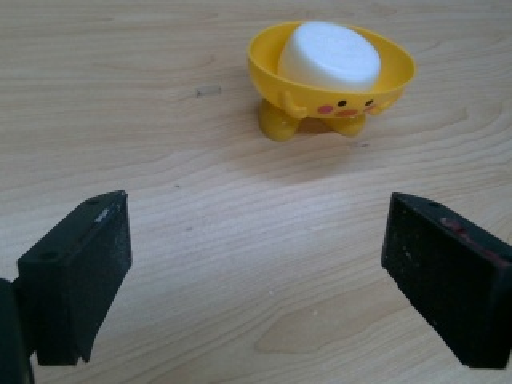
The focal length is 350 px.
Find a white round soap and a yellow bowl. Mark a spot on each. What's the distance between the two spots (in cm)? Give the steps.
White round soap: pixel (328, 56), depth ≈ 21.9 cm
Yellow bowl: pixel (295, 100), depth ≈ 22.0 cm
Difference in the image plane ≈ 3.5 cm
Depth difference = 22.0 − 21.9 = 0.1 cm
Total distance = √(difference in the image plane² + depth difference²) = √(3.5² + 0.1²) = 3.5 cm
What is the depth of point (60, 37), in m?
0.273
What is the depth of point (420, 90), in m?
0.332
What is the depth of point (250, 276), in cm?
19.9
